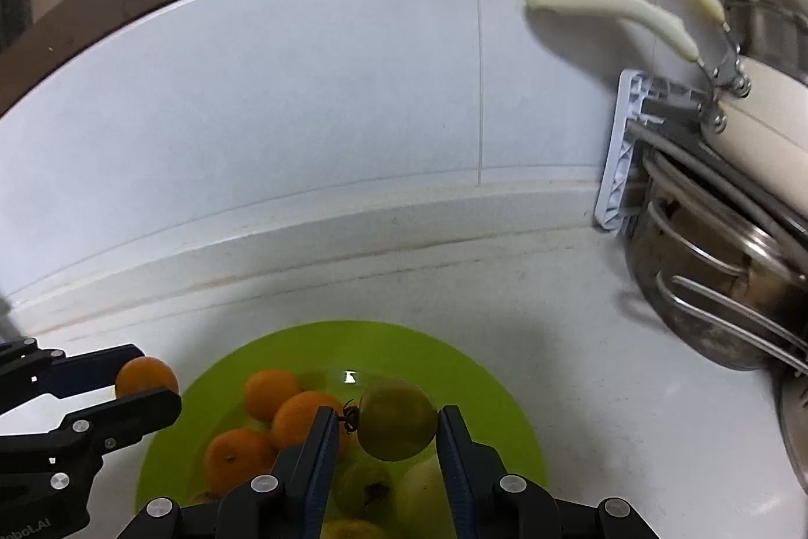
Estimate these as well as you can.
If the large orange @ (237, 456) were shoved to the right across the picture, would it head toward the middle or the edge? the middle
In this photo, which edge of the dark green round fruit @ (396, 427) faces toward the large orange @ (237, 456): left or right? left
